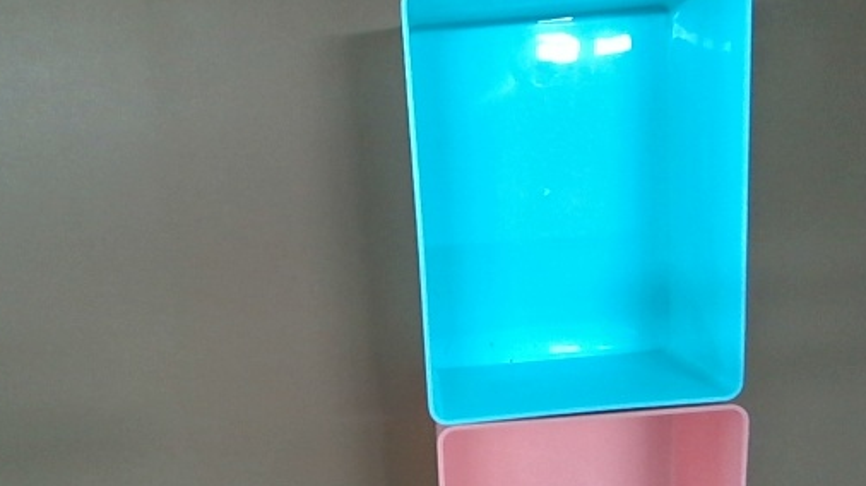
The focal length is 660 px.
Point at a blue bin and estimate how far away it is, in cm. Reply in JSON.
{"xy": [581, 94], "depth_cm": 56.3}
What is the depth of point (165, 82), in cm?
55.7
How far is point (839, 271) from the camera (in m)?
0.591
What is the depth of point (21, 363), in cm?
59.8
